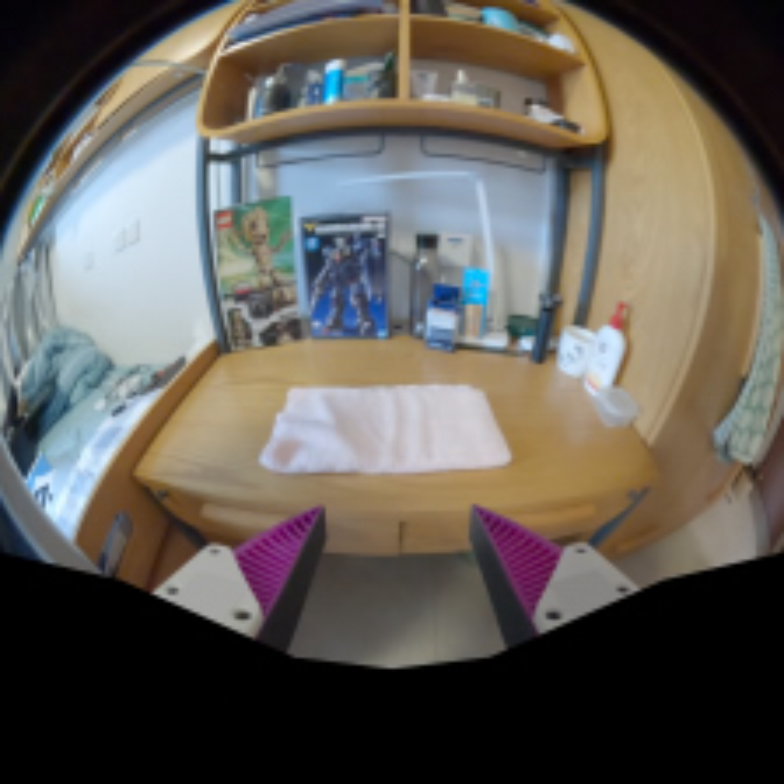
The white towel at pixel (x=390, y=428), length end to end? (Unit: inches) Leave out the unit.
14
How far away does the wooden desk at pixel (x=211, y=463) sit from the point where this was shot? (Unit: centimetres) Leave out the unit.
41
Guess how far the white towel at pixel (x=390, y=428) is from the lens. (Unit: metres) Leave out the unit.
0.46
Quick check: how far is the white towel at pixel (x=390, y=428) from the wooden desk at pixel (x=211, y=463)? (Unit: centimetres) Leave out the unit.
29
